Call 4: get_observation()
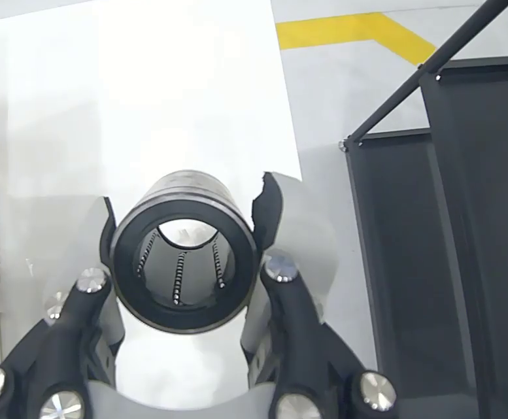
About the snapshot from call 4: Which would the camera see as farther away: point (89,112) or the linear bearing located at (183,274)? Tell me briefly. Point (89,112), it's more distant.
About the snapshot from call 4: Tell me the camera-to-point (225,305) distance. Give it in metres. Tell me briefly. About 0.106 m from the camera.
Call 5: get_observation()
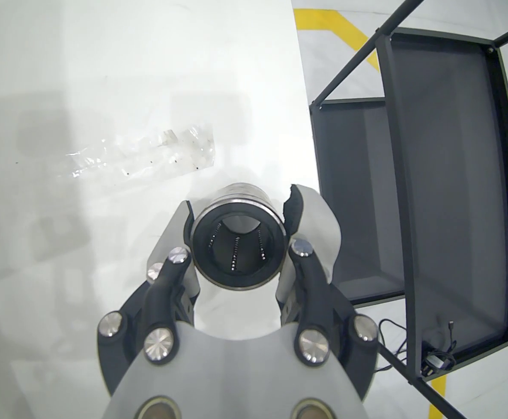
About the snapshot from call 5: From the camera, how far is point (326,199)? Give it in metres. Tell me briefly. Roughly 0.786 m.
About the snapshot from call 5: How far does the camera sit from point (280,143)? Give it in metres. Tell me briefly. Looks like 0.177 m.
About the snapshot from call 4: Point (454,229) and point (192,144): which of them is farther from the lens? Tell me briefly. Point (454,229) is farther.
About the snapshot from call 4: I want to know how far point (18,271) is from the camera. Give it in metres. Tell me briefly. It's 0.282 m away.
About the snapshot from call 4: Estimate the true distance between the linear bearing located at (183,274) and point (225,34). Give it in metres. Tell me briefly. Straight line: 0.290 m.
